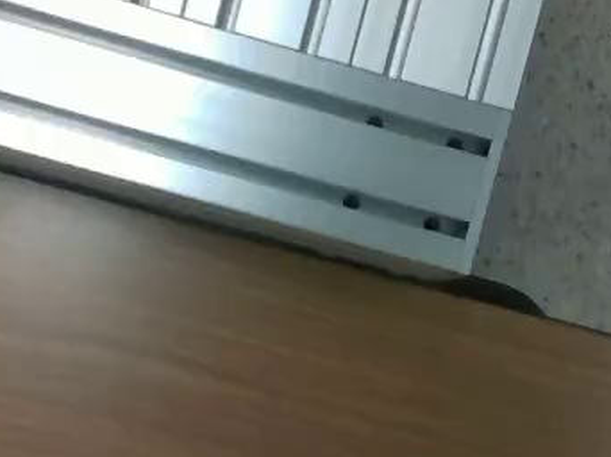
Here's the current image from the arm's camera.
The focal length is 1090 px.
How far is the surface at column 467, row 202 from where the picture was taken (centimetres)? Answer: ~37.8 cm
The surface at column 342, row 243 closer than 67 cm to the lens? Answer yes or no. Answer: yes
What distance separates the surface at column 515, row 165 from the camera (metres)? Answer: ~1.216 m
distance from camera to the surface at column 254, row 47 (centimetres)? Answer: ~37.6 cm
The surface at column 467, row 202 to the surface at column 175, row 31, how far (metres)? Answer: ~0.115 m
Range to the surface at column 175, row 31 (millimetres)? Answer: ~374 mm
